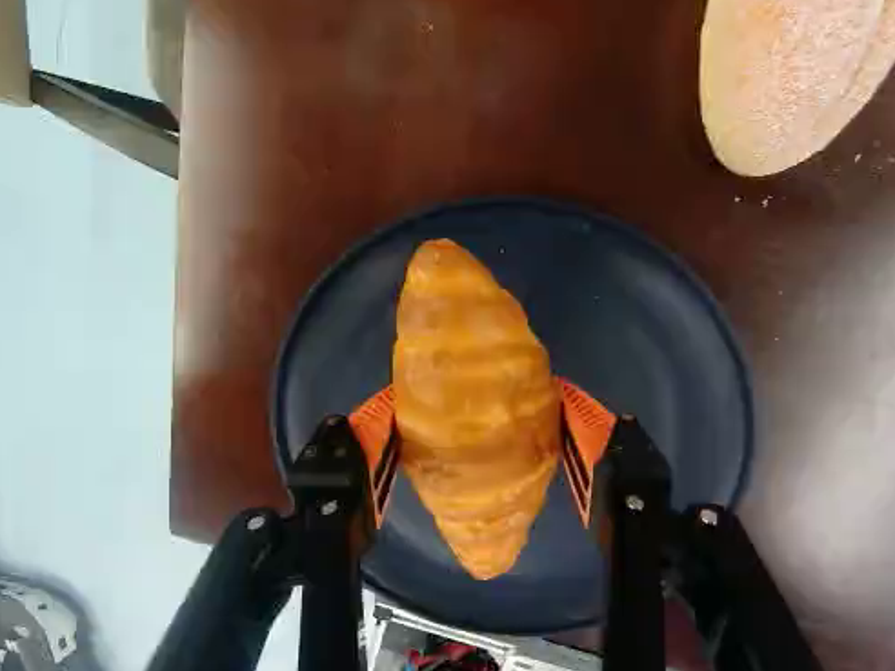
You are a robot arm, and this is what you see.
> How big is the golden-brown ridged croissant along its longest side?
0.132 metres, roughly.
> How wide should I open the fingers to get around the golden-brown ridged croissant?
About 0.062 metres.
